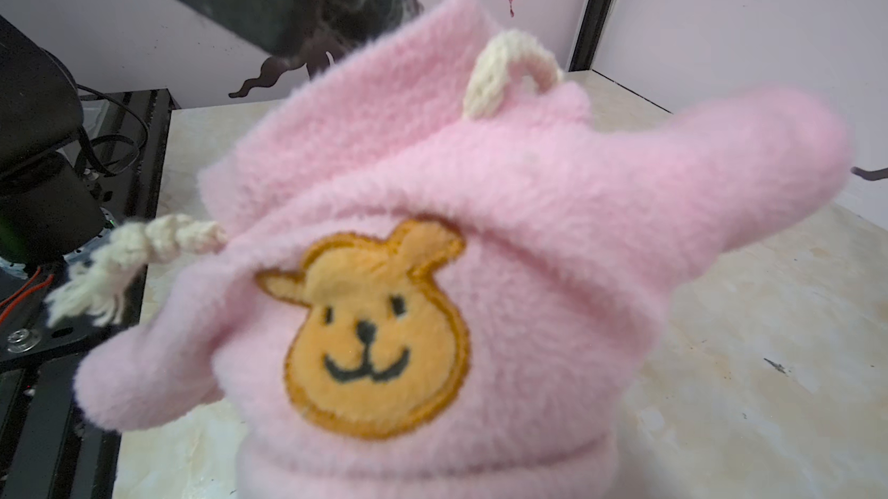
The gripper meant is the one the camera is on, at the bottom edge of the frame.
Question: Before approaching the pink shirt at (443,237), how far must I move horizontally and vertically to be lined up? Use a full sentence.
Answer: You point straight at the pink shirt after moving 0.1 centimeters right and 6.7 centimeters up.

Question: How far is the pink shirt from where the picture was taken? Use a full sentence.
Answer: The pink shirt sits 5.3 centimeters from the camera.

